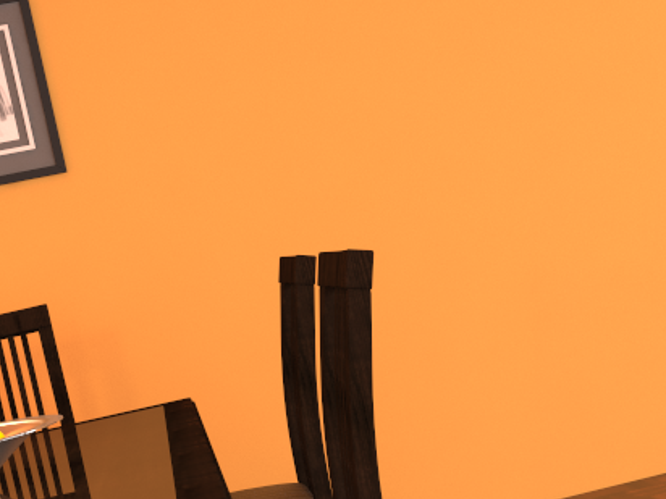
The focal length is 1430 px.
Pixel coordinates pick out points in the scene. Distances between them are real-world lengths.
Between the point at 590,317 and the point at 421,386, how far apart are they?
19.6 inches

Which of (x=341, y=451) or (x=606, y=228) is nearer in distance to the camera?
(x=341, y=451)

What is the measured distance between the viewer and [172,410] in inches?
99.0

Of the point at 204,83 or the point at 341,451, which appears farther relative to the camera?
the point at 204,83

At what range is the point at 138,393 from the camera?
3.66m

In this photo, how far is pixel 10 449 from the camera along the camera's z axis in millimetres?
1966

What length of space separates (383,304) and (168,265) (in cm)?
56

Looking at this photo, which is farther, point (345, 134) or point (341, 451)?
point (345, 134)

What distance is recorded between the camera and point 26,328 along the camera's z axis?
2969mm

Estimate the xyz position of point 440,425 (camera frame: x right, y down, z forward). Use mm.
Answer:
(284, 465, 3758)

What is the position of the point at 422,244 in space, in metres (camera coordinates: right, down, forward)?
(0.24, -0.01, 3.76)

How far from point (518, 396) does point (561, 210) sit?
0.51 m

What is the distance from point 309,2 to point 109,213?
2.45 feet

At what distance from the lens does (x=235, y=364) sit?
3.69 meters

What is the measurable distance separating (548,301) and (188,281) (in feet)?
3.13

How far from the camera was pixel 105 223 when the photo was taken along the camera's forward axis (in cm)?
366

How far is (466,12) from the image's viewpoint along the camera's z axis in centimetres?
379

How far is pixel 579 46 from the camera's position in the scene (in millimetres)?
3823

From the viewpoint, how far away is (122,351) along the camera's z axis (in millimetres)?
3655

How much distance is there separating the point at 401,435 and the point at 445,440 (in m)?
0.12

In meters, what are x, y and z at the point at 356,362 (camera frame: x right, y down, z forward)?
(0.03, 0.13, 1.69)
